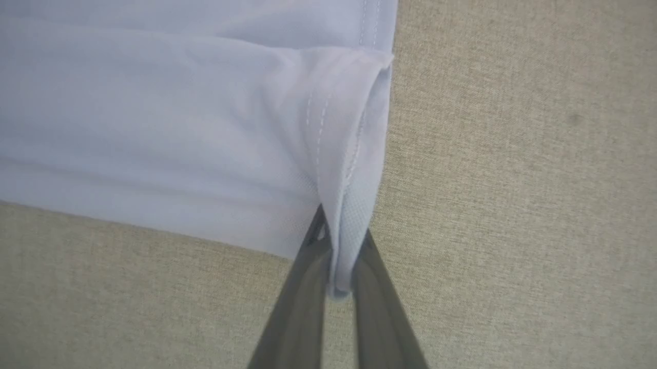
**Question:** I need to know if pixel <521, 198> is closer than 10 inches to the camera. Reply YES or NO.
**Answer:** YES

**Question:** I need to know if pixel <436, 39> is closer than 2 inches to the camera. Reply YES or NO.
**Answer:** NO

**Question:** I need to know if pixel <222, 313> is closer than 8 inches to the camera. Reply YES or NO.
**Answer:** YES

**Question:** I need to know if pixel <596, 160> is closer than 2 inches to the camera. Reply YES or NO.
**Answer:** NO

**Question:** I need to know if pixel <545, 266> is closer than 3 inches to the camera. Reply YES or NO.
**Answer:** NO

**Question:** I need to know if pixel <196, 282> is closer than 10 inches to the camera. Reply YES or NO.
**Answer:** YES

**Question:** How far from the camera would you say pixel <399, 223> is? I need it in inches. A rough figure will do. Use a full sentence.
**Answer:** Relative to the camera, pixel <399, 223> sits at a depth of 5 inches.

